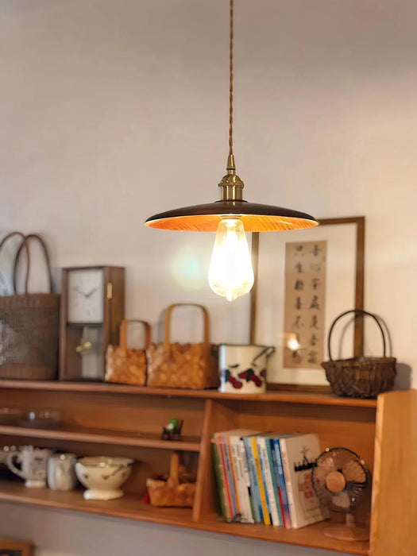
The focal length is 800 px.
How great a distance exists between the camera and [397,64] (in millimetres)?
2404

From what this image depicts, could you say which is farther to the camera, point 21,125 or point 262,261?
point 21,125

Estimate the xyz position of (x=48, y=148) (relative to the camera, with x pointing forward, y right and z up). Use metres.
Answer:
(3.04, -0.61, 0.49)

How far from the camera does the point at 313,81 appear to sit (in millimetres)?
2541

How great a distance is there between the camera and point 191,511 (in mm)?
2438

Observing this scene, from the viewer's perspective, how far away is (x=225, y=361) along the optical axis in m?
2.40

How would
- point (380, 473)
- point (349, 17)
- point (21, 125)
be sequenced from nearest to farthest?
point (380, 473) → point (349, 17) → point (21, 125)

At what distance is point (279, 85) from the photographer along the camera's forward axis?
8.52 feet

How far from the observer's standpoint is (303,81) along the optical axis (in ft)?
8.39

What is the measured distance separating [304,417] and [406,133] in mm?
917

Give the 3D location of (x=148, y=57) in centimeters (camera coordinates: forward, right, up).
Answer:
(286, -21, 79)

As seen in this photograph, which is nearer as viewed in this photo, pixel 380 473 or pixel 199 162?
pixel 380 473

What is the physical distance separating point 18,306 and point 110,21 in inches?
43.5

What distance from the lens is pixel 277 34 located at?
2611 millimetres

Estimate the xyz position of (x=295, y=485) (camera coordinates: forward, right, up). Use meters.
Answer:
(2.25, 0.24, -0.59)

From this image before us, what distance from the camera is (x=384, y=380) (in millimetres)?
2189

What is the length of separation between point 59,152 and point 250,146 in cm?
80

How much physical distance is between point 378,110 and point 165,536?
153 centimetres

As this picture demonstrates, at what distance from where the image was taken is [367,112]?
245 cm

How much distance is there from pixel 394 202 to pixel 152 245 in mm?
862

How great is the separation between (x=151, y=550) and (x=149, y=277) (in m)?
0.92

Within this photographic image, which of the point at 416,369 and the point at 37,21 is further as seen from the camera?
the point at 37,21

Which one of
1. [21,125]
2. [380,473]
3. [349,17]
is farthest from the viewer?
[21,125]
